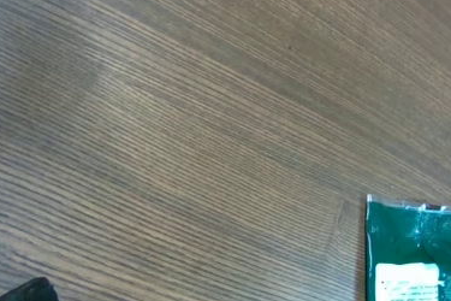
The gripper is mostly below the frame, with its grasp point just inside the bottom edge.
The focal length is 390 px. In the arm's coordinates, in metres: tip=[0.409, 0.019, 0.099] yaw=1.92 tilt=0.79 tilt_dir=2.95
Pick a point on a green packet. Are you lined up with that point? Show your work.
Green packet: pixel (431, 246)
Where the gripper would land if lowered vertically: (156, 268)
Gap right in the image ≈ 0.194 m
Gap up in the image ≈ 0.009 m
Image right, in the arm's axes = (cos(yaw), sin(yaw)) = (cos(1.92), sin(1.92)) = (-0.342, 0.940)
Image up, in the arm's axes = (-sin(yaw), cos(yaw)) = (-0.940, -0.342)
Move = gap right · image right + gap up · image up = 0.194 · (-0.342, 0.940) + 0.009 · (-0.940, -0.342) = (-0.075, 0.179) m
Goal = tip + move = (0.409, 0.019) + (-0.075, 0.179) = (0.334, 0.198) m
Length of the move = √((-0.075)² + 0.179²) = 0.194 m
Lined up (within 0.02 m)? 0.194 ≥ 0.02, so no
